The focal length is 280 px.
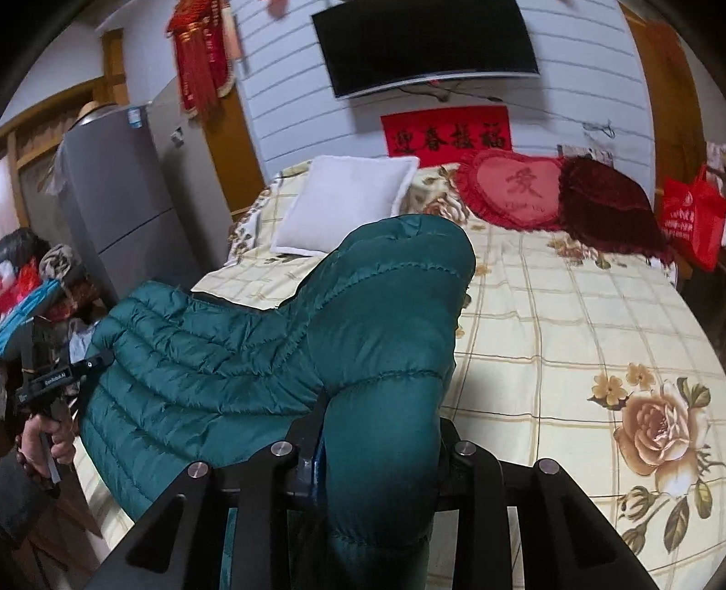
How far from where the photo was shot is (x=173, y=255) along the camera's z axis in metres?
1.355

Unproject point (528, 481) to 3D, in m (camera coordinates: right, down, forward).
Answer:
(0.049, 0.053, 0.058)

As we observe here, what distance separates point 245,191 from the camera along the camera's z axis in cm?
136.3

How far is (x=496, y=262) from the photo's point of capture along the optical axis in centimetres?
57.0

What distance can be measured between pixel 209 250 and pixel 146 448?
1.941 metres

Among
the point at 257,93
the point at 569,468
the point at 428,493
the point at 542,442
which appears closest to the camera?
the point at 428,493

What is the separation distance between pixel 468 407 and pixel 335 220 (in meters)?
0.673

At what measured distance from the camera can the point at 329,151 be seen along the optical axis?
1124 mm

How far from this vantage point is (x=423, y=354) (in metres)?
0.081

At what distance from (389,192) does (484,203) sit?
34.0 cm

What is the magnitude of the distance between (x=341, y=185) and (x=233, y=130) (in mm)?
851

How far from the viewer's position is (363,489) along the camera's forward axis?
0.061 m

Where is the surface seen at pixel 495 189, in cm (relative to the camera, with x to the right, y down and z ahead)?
(44.8, -36.8, 84.1)

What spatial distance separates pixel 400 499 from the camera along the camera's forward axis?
2.26 inches

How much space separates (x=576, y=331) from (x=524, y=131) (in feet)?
2.734

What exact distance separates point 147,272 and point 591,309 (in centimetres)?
176.7

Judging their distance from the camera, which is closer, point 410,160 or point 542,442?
point 542,442

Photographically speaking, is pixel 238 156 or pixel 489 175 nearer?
pixel 489 175

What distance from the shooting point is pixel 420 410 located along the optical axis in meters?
0.071

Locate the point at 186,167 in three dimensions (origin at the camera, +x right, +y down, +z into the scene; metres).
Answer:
(-1.144, -0.866, 1.442)

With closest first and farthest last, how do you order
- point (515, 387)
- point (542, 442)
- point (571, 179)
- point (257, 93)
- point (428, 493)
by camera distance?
1. point (428, 493)
2. point (542, 442)
3. point (515, 387)
4. point (571, 179)
5. point (257, 93)

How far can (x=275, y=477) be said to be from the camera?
61 mm

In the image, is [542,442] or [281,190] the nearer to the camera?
[542,442]
